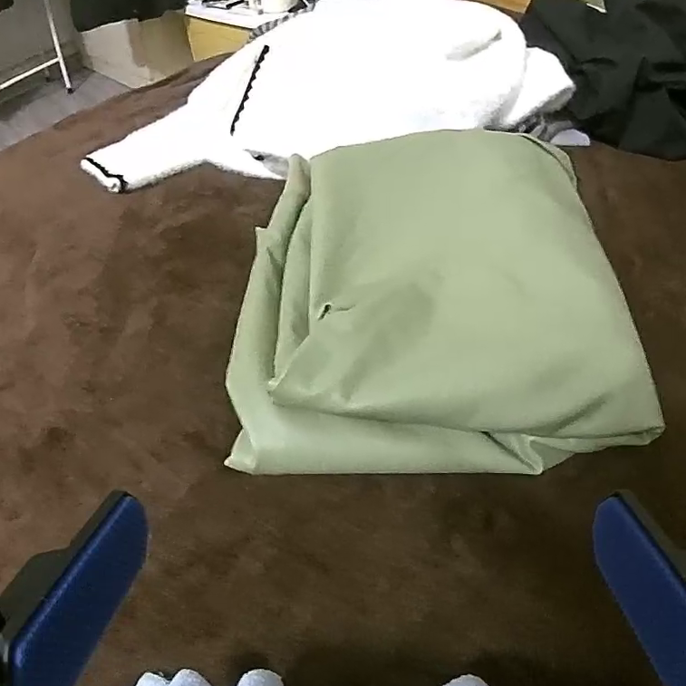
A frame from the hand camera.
Input: What's the z-distance of the white fleece garment at 407,62 from the camera?
Output: From the viewpoint of this photo, the white fleece garment at 407,62 is 53.2 cm away.
Input: width check, the green garment at 432,315 vs 60 cm: is it wider
Output: No
